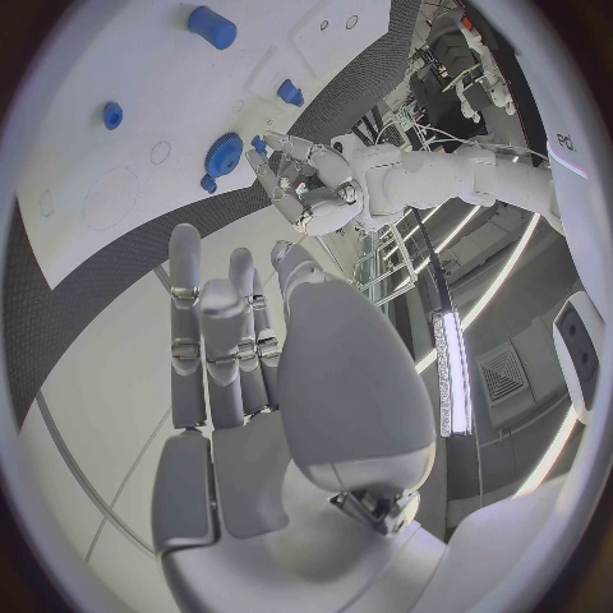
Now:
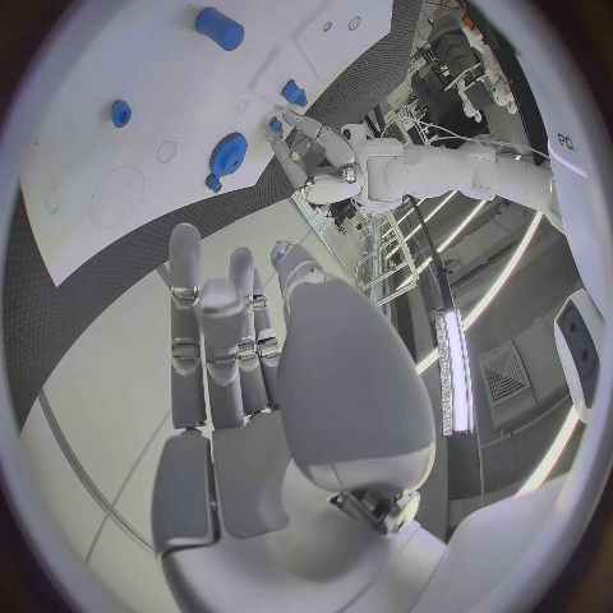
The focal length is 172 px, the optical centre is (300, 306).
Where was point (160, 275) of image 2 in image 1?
[157, 276]
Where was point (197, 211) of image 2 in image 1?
[193, 212]
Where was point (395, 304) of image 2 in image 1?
[393, 305]
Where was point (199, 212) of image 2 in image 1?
[195, 213]
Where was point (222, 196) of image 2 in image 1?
[218, 197]
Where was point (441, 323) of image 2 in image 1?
[439, 324]
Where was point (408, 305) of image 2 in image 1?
[406, 306]
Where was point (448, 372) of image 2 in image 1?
[447, 372]
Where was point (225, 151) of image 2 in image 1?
[220, 151]
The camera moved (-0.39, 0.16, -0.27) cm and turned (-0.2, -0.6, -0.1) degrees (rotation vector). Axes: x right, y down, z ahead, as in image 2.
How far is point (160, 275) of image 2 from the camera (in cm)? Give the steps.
In image 1: (157, 276)
Lens distortion: too large to triangulate
Depth ≈ 90.7 cm
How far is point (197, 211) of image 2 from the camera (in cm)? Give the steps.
In image 1: (193, 212)
Lens distortion: too large to triangulate
Depth ≈ 27.6 cm
